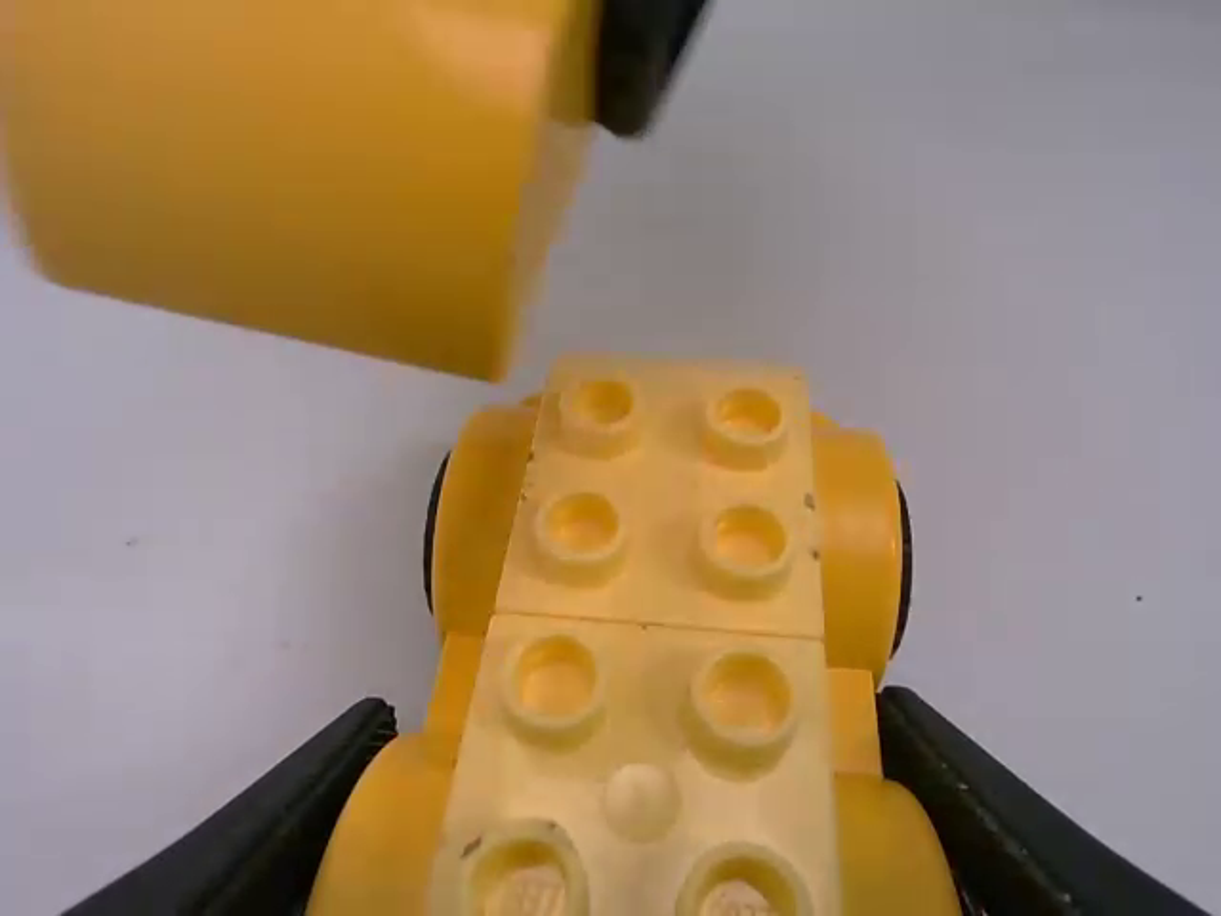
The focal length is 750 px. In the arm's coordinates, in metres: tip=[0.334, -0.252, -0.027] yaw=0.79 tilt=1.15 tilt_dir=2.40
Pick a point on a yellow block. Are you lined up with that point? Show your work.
Yellow block: at (285, 182)
Where the gripper would land if lowered straight down: (630, 735)
Gap right in the picture ~ -0.014 m
Gap up in the picture ~ 0.009 m
Picture right, in the arm's axes = (cos(yaw), sin(yaw)) = (cos(0.79), sin(0.79)) = (0.704, 0.710)
Picture up, in the arm's axes = (-sin(yaw), cos(yaw)) = (-0.710, 0.704)
Move = gap right * picture right + gap up * picture up = -0.014 * (0.704, 0.710) + 0.009 * (-0.710, 0.704) = (-0.016, -0.004) m
Target = tip + move = (0.334, -0.252) + (-0.016, -0.004) = (0.318, -0.256) m
Length of the move = sqrt((-0.016)**2 + (-0.004)**2) = 0.016 m
Lined up (within 0.02 m)? 0.016 < 0.02, so yes
